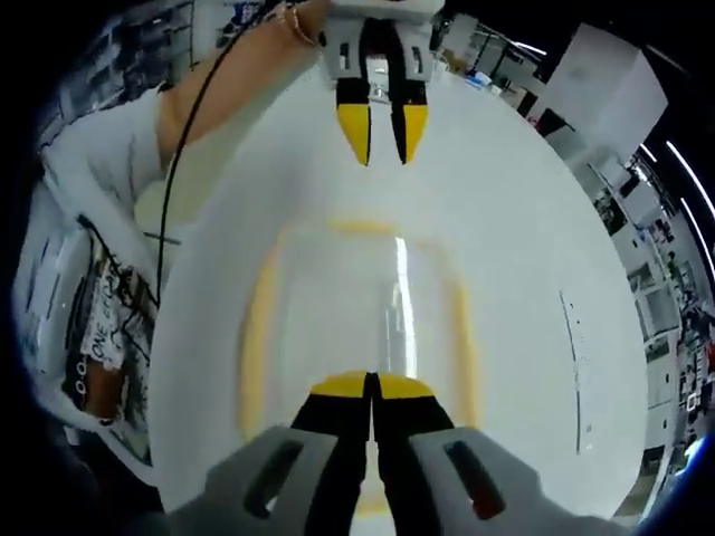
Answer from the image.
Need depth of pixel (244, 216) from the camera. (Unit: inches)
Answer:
Around 9.8 in.
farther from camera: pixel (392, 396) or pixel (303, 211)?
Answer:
Pixel (303, 211).
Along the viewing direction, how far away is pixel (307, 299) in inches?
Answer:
Around 8.7 in.
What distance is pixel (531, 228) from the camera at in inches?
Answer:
Around 14.6 in.
